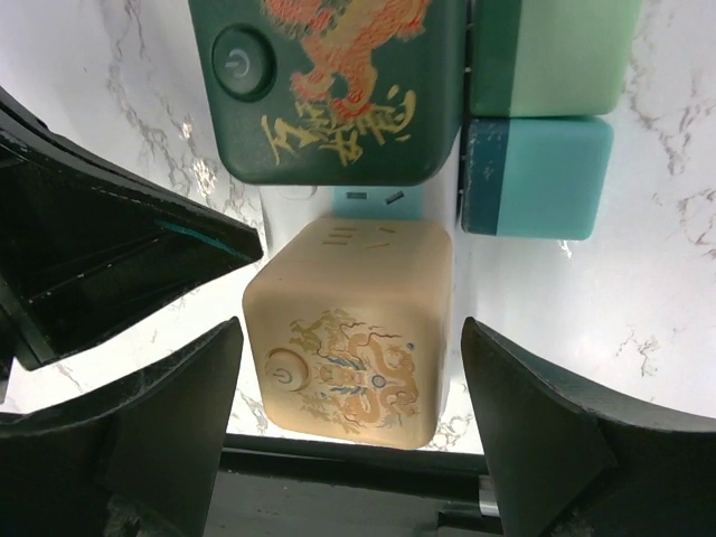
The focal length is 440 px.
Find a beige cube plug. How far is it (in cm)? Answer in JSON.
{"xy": [347, 297], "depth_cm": 12.0}
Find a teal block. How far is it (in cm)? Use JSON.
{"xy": [537, 173], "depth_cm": 14.7}
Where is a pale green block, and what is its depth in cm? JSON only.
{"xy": [554, 56], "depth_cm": 13.1}
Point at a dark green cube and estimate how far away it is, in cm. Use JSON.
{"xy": [336, 90], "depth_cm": 9.2}
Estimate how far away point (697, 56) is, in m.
0.143
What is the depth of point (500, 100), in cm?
14.0
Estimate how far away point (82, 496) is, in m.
0.063
